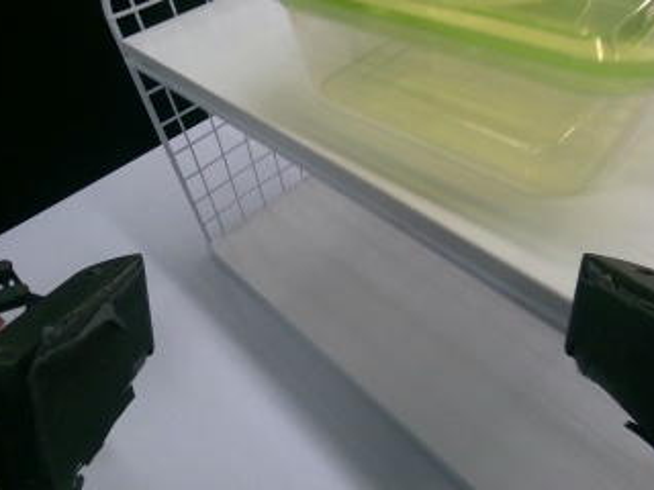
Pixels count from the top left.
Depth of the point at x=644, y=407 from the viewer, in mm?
73mm
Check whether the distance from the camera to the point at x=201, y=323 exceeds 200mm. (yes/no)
Yes
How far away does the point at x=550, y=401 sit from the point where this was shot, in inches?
11.1in
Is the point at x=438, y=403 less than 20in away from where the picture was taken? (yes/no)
Yes
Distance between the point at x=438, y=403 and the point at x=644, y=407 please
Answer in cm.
22.9cm
